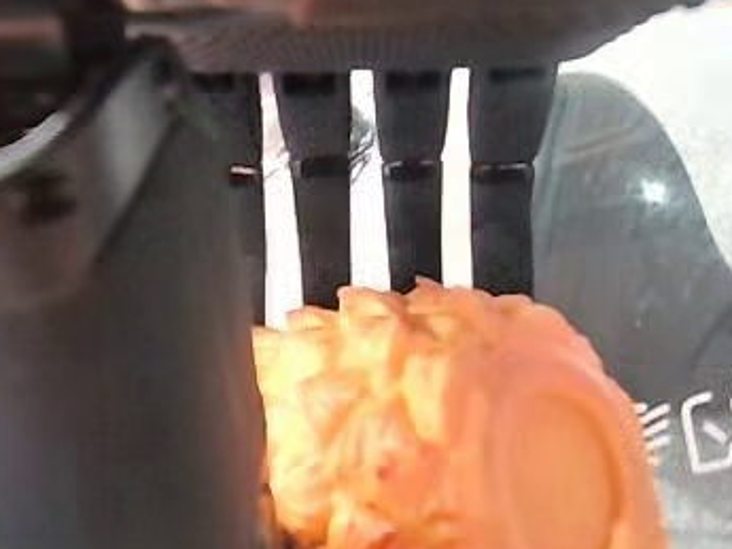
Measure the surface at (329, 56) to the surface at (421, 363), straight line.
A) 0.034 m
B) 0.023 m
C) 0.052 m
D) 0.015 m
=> C)
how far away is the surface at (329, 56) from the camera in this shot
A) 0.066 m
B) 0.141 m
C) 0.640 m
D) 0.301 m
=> A)
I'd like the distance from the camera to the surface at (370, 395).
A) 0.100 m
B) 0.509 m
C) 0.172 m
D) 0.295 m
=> A)
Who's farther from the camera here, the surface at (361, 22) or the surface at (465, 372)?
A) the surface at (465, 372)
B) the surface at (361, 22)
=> A)
